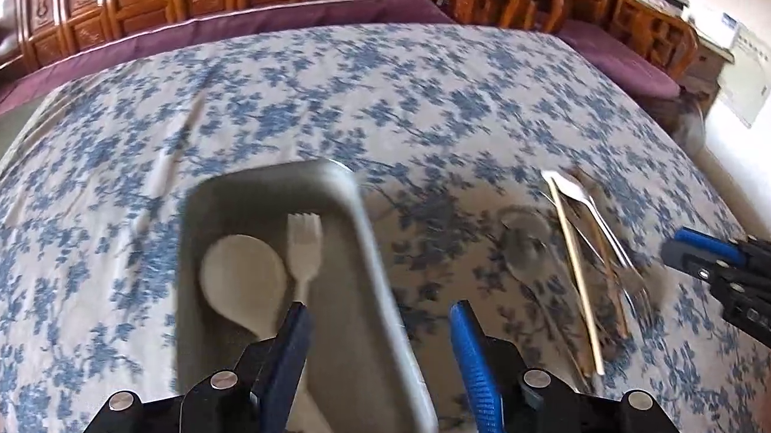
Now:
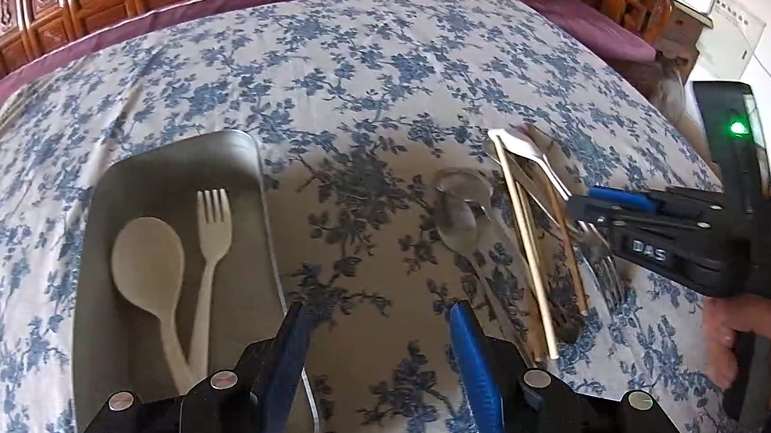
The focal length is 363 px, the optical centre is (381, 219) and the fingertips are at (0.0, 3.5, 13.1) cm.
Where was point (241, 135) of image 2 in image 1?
[334, 164]
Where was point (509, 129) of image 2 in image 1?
[560, 171]
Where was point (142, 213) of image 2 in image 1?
[232, 230]
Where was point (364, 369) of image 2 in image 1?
[447, 381]
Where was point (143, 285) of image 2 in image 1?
[241, 303]
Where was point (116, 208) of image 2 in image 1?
[204, 224]
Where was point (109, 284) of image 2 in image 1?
[197, 298]
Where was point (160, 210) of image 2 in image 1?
[249, 229]
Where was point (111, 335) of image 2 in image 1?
[200, 348]
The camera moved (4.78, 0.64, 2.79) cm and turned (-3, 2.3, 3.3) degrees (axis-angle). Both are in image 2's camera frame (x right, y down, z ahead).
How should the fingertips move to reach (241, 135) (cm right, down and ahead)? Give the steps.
Match in image 1: (334, 164)
Lens distortion: too large to triangulate
Depth by eye ≈ 21.8 cm
Right of the camera ≈ -9.1 cm
Down from the camera ≈ -5.5 cm
Offset = (right, down, depth) - fingertips = (-9.1, -5.5, 21.8) - (0.0, 3.5, 13.1) = (-9.1, -9.0, 8.7) cm
Between the fingers? no
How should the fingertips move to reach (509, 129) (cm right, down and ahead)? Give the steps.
Match in image 1: (560, 171)
Lens distortion: too large to triangulate
Depth by eye ≈ 30.5 cm
Right of the camera ≈ 11.5 cm
Down from the camera ≈ -8.1 cm
Offset = (right, down, depth) - fingertips = (11.5, -8.1, 30.5) - (0.0, 3.5, 13.1) = (11.5, -11.6, 17.4) cm
Between the fingers? no
